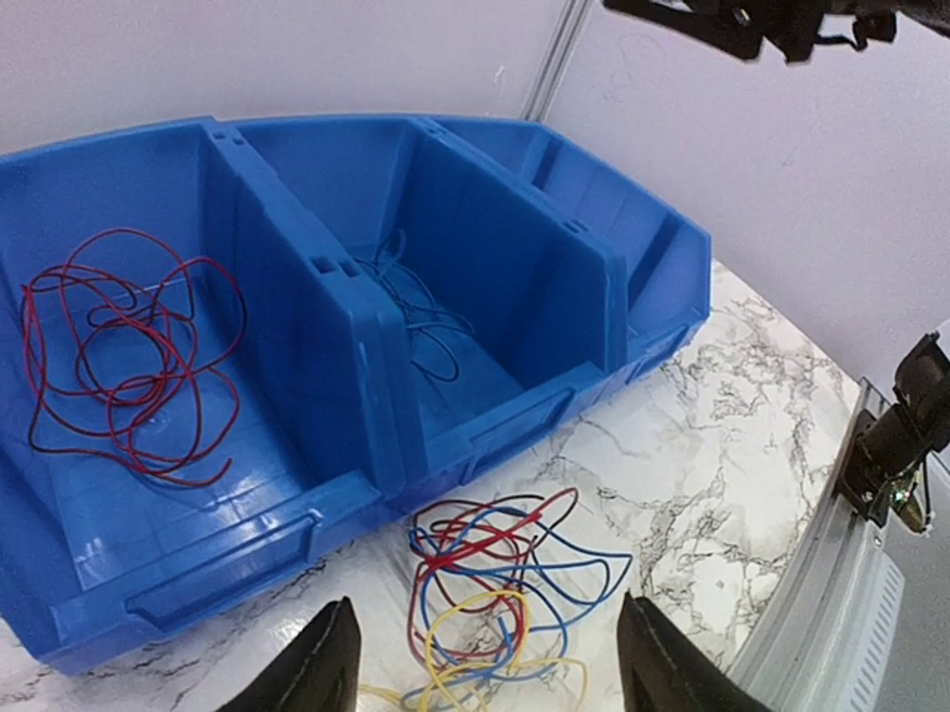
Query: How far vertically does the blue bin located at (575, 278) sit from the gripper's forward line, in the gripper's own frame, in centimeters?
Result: 1.7 up
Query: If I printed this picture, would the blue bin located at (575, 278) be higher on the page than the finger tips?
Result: yes
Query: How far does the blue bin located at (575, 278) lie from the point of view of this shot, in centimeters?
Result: 27.5
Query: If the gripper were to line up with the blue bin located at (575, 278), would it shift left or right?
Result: right
